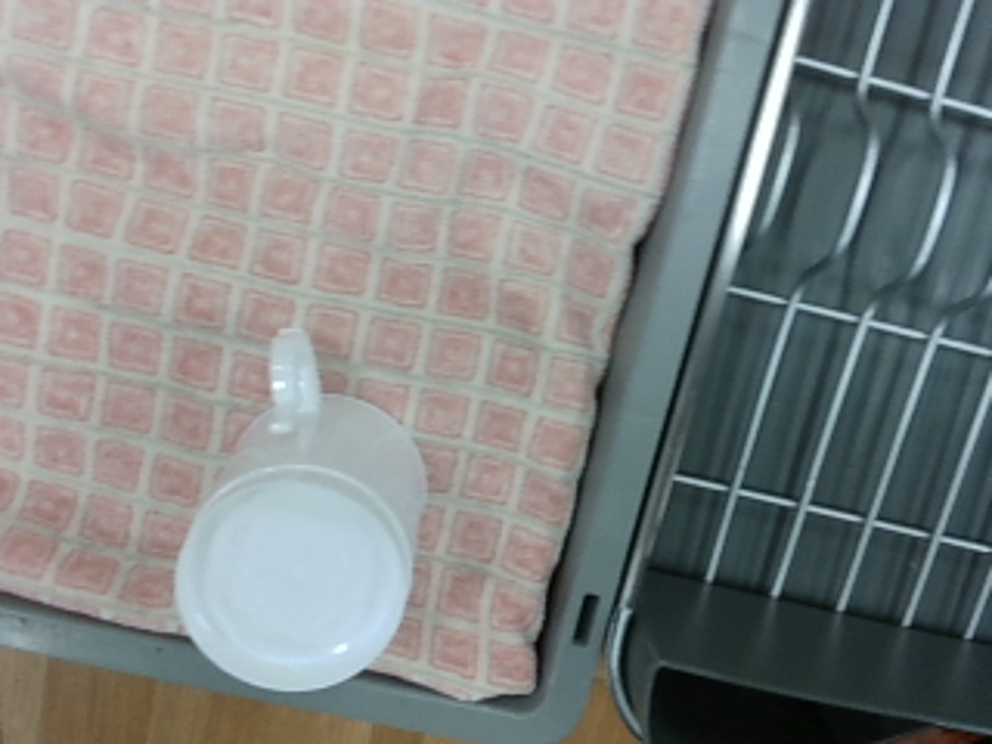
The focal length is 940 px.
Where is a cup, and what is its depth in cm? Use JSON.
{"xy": [296, 571], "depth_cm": 27.6}
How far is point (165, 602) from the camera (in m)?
0.340
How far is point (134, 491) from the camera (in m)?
0.348
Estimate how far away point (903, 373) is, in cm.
41.2
